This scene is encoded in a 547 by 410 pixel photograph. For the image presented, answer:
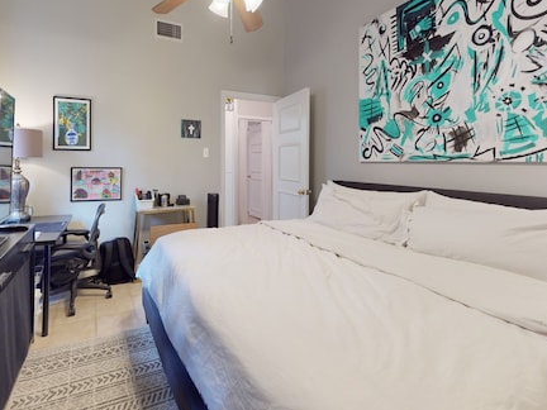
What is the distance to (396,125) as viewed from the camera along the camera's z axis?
277cm

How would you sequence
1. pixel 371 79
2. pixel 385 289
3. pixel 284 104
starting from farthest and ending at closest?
pixel 284 104 → pixel 371 79 → pixel 385 289

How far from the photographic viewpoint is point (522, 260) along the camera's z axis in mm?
1622

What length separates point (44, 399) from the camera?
142cm

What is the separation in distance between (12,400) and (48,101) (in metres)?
2.64

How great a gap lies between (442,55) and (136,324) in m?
2.97

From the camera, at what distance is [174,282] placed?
146 centimetres

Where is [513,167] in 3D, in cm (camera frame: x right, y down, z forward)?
(142, -23, 218)

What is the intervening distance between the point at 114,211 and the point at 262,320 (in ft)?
9.17

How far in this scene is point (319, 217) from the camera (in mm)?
2724

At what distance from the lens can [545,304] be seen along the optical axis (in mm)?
1257

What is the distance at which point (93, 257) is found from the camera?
7.83 feet

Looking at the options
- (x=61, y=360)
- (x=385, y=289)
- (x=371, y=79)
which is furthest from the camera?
(x=371, y=79)

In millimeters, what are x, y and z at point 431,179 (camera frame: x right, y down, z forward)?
(1159, -201, 2607)

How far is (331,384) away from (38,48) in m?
3.69

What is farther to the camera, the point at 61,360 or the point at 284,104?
the point at 284,104

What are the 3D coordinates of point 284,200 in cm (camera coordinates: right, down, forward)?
(10, -6, 397)

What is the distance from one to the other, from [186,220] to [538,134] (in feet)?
9.99

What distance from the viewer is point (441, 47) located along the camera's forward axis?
244 cm

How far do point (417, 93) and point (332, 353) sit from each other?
2343mm

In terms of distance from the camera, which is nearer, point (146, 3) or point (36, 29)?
point (36, 29)

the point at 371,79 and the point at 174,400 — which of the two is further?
the point at 371,79

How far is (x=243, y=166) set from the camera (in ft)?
20.1
